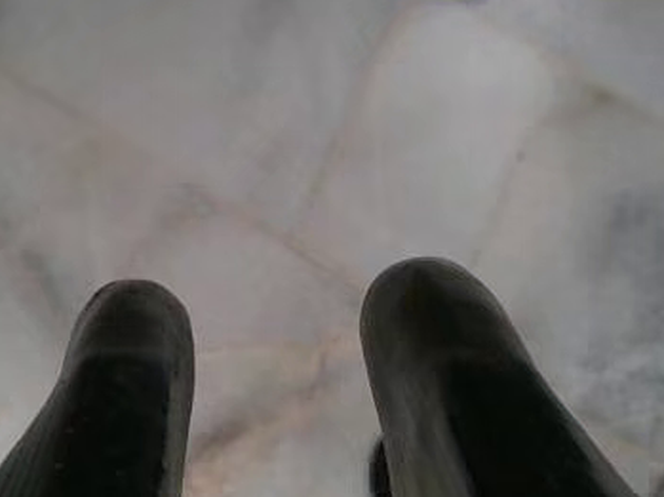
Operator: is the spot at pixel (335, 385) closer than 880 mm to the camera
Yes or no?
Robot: Yes
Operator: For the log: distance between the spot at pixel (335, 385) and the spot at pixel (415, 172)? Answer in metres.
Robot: 0.197 m
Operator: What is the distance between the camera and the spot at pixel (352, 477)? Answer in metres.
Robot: 0.642 m
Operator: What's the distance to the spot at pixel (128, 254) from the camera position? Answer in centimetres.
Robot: 66.7 cm
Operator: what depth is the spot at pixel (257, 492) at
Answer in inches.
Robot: 25.1 in
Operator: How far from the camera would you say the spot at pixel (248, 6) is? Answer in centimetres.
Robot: 71.0 cm
